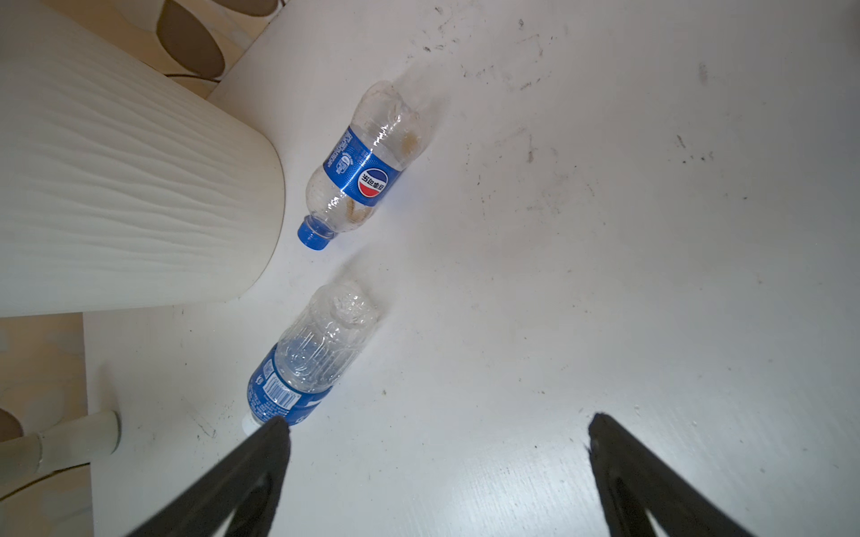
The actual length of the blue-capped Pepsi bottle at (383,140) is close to 6.0 inches.
